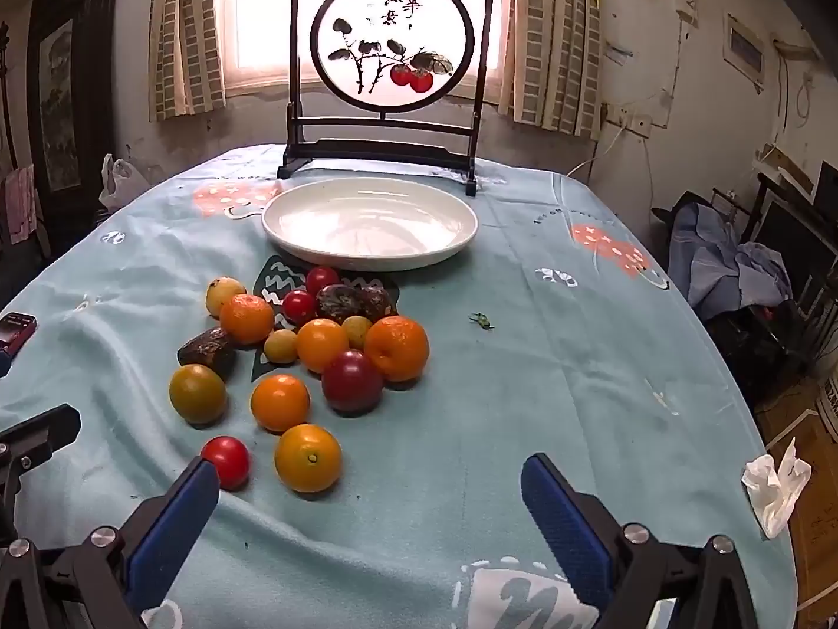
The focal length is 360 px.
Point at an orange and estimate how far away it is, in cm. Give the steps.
Pixel: (398, 343)
Opposite edges: (377, 321), (420, 373)
Apparent size = √((420 − 377)² + (373 − 321)²) = 67 px
Actual size ≈ 4.6 cm
Depth = focal length × actual size / apparent size = 360 × 4.6 / 67 = 24.7 cm
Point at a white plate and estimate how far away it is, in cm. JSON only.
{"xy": [352, 223], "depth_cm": 43.6}
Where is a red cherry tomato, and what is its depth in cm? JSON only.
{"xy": [224, 452], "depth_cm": 18.5}
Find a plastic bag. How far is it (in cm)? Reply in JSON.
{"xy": [122, 183], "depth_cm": 96.7}
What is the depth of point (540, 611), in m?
0.123
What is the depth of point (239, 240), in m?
0.407
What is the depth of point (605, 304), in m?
0.328
